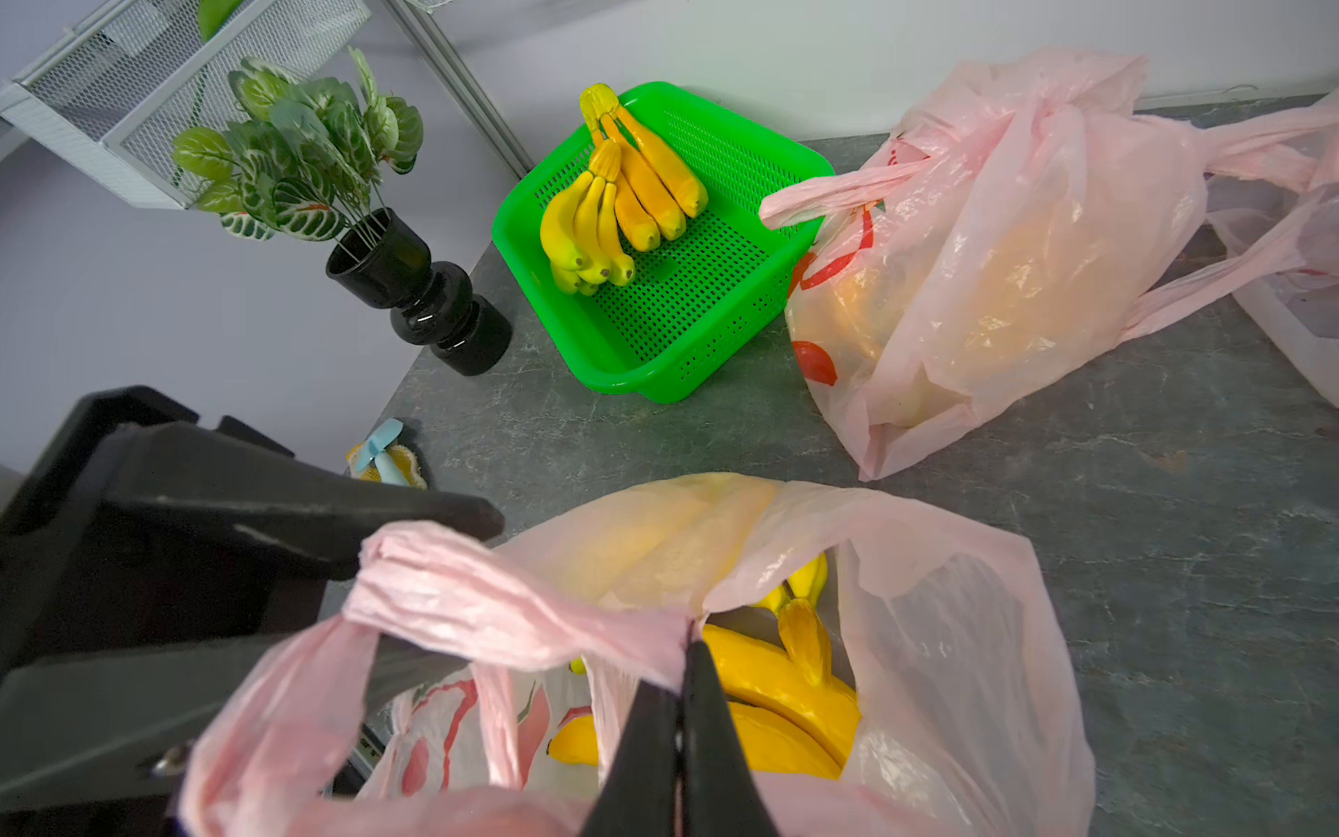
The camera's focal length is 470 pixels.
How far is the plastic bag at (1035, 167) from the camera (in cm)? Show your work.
Actual size ≈ 17.6 cm
Endpoints: (983, 64), (1122, 341)
Size in the image = √((1122 − 983)² + (341 − 64)²) = 310 px
Depth = focal length × actual size ÷ size in the image = 470 × 17.6 ÷ 310 = 26.7 cm
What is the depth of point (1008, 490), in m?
0.313
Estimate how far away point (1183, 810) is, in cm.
22.7
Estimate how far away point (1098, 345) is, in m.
0.269
